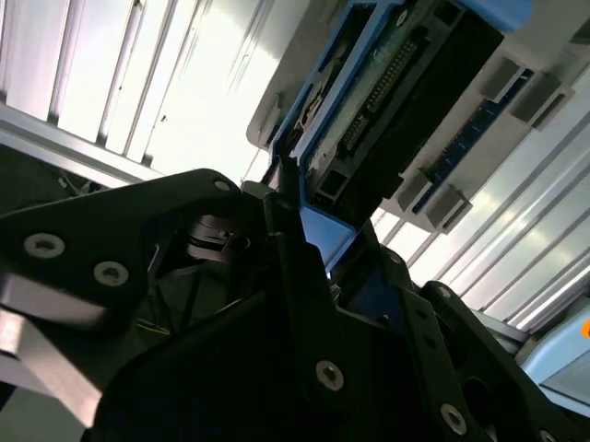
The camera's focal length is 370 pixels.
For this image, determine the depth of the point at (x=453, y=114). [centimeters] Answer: Looks like 29.6 centimeters.
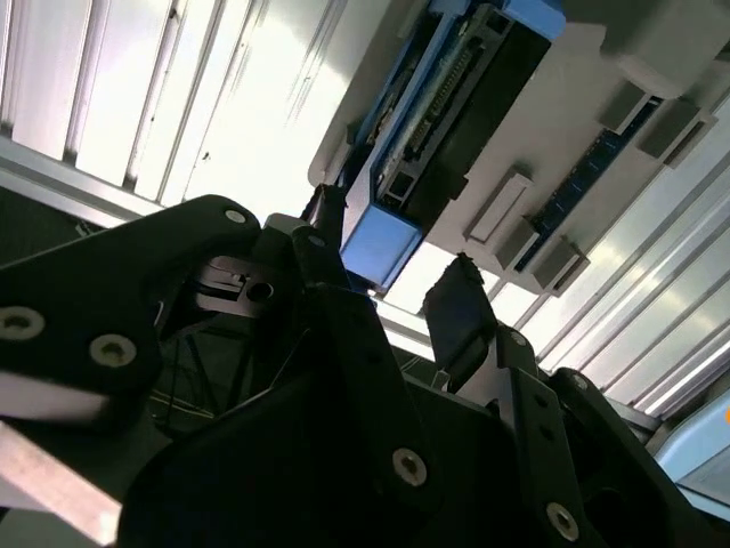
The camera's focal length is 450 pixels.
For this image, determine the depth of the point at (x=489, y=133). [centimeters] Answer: Looks like 14.2 centimeters.
